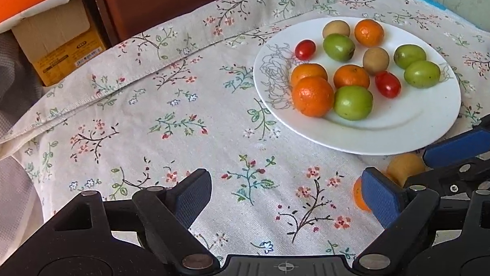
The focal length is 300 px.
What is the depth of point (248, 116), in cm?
26.0
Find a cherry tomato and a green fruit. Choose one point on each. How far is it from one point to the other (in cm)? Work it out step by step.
Cherry tomato: pixel (386, 82), depth: about 26.1 cm
Green fruit: pixel (352, 101), depth: about 23.1 cm
Offset in the image plane: about 4.2 cm
Depth offset = 26.1 - 23.1 = 3.0 cm
Straight-line distance = sqrt(offset in the image plane^2 + depth offset^2) = sqrt(4.2^2 + 3.0^2) = 5.2 cm
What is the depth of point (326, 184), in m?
0.21
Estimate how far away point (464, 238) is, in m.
0.06
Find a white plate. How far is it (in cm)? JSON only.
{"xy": [400, 125], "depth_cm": 24.3}
